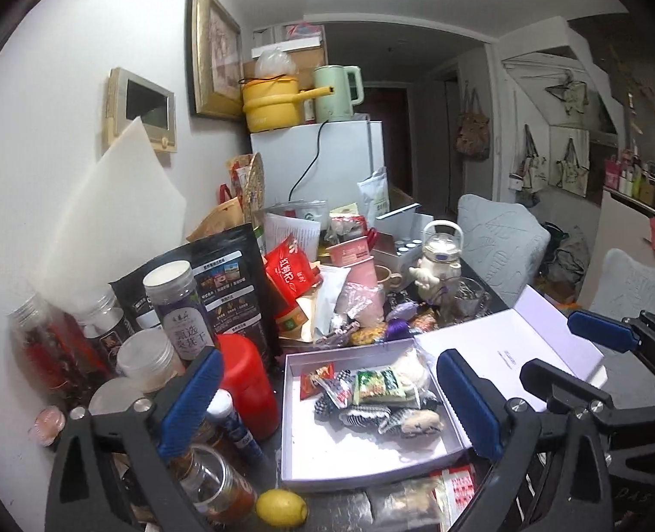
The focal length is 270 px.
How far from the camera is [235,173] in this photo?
73.7cm

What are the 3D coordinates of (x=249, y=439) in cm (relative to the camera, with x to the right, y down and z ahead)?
(-9.9, 21.9, 27.3)

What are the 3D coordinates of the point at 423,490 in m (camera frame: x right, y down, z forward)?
(0.120, 0.278, 0.223)

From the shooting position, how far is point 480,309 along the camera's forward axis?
1.454 ft

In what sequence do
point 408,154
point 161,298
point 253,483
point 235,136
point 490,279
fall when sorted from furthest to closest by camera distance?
point 408,154 → point 235,136 → point 490,279 → point 253,483 → point 161,298

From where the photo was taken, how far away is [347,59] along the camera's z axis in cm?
215.1

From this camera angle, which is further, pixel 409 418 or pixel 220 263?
pixel 220 263

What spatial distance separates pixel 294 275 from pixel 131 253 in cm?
31.8

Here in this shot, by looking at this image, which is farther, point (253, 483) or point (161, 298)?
point (253, 483)

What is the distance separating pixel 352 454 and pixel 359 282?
30.6 cm

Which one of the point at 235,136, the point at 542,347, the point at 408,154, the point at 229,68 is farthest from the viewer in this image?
the point at 408,154

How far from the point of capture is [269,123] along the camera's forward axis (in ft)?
2.837

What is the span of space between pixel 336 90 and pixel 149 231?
847mm

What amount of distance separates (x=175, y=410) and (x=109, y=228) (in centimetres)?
37.6

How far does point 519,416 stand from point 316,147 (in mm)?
1019

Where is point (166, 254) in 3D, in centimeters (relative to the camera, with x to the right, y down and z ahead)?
(-21.4, -1.6, 30.5)

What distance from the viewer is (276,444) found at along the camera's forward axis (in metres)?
0.322

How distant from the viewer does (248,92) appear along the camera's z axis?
81.2 cm

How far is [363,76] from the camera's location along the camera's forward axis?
2.878 meters

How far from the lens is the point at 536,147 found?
1479mm

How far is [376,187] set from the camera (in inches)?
27.58

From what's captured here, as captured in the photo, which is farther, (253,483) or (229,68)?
(229,68)

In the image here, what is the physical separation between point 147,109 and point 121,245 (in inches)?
10.96
